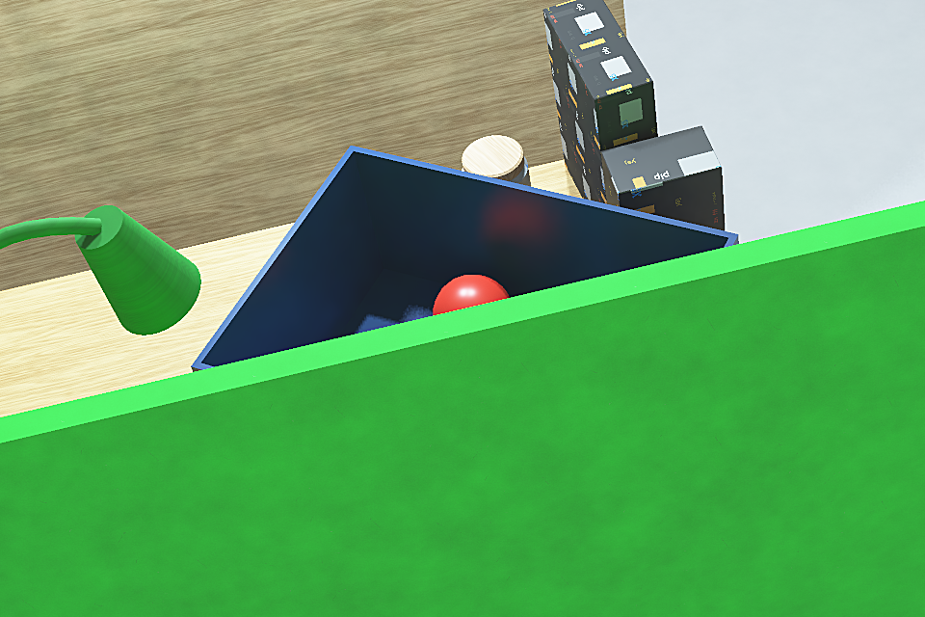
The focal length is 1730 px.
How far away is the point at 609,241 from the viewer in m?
1.621

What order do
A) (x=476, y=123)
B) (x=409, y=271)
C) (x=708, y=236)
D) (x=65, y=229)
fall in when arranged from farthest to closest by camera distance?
1. (x=476, y=123)
2. (x=409, y=271)
3. (x=708, y=236)
4. (x=65, y=229)

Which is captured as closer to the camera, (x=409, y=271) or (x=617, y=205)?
(x=617, y=205)

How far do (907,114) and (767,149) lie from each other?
248mm

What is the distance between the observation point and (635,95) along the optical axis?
5.380 ft

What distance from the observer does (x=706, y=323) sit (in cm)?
104.9

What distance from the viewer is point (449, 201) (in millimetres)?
1686

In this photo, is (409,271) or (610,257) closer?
(610,257)

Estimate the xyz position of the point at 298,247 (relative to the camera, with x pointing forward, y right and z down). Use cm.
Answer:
(164.2, -15.6, -5.8)

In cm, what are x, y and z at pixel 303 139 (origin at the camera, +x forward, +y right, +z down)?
(224.0, -20.6, -21.8)

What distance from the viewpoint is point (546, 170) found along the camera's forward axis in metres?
1.886

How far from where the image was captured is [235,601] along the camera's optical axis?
1164mm

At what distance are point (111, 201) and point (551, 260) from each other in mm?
798

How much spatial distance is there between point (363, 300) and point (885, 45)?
1.623 m

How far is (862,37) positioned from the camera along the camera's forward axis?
3115 mm

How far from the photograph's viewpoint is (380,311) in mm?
1776

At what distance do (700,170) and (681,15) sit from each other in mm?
1679

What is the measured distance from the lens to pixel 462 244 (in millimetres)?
1726

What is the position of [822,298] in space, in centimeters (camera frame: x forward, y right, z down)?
(105.1, 21.8, -0.6)

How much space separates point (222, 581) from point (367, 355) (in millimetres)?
226

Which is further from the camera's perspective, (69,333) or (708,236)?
(69,333)

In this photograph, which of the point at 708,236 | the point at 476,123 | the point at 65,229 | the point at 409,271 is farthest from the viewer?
the point at 476,123

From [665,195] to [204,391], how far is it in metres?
0.714
